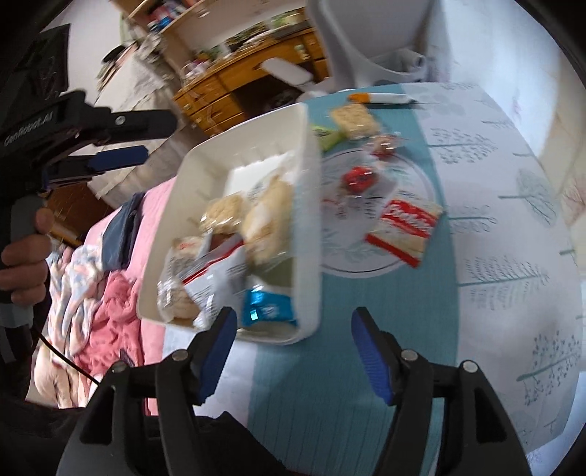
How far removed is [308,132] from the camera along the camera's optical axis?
0.263 meters

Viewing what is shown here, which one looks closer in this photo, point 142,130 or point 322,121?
point 142,130

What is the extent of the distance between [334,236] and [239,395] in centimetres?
24.1

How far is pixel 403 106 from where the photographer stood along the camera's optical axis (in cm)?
31.5

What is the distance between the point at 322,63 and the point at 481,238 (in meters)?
1.107

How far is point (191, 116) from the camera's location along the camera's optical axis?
3.674 ft

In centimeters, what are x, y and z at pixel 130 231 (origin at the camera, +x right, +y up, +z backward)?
(-73.3, 9.4, -80.5)

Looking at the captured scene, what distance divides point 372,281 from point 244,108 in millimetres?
1335

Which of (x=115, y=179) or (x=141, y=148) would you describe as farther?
(x=115, y=179)

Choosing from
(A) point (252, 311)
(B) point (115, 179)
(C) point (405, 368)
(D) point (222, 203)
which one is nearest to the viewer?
(C) point (405, 368)

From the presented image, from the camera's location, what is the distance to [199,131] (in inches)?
50.68

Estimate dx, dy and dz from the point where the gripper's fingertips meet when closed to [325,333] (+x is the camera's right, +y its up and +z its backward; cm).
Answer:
(3.4, -5.4, -10.6)

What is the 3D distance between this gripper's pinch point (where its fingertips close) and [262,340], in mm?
71

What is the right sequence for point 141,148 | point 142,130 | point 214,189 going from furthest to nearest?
point 214,189 > point 141,148 > point 142,130

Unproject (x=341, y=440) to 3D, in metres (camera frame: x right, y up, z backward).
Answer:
(0.052, -0.205, -0.176)

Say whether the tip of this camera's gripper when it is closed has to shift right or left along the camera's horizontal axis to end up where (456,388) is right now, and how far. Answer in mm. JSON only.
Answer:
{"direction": "right", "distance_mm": 61}

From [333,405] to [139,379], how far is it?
0.679 ft

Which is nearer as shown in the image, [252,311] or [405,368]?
[405,368]

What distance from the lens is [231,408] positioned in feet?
0.781

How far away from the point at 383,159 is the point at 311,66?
0.997 metres

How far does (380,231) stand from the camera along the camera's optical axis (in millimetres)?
242

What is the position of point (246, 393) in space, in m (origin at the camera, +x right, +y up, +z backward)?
(-0.061, -0.179, -0.240)

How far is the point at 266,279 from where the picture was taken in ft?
0.749

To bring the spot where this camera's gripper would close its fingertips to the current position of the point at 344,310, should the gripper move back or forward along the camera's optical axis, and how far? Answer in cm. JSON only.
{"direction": "forward", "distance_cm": 10.8}

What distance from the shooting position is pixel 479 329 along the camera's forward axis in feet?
0.541

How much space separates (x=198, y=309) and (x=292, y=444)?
0.206 metres

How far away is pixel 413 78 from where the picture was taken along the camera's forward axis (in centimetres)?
41.1
